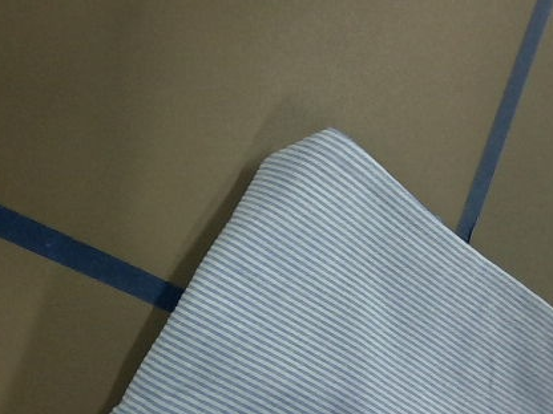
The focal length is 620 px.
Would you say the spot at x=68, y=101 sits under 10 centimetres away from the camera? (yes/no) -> No.
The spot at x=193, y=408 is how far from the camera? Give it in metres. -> 0.216 metres.
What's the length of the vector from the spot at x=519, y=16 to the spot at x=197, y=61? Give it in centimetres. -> 16.5 centimetres.
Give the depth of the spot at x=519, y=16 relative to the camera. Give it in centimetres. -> 30.4 centimetres.
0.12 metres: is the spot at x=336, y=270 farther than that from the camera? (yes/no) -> Yes.
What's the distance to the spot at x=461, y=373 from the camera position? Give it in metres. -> 0.273 metres.
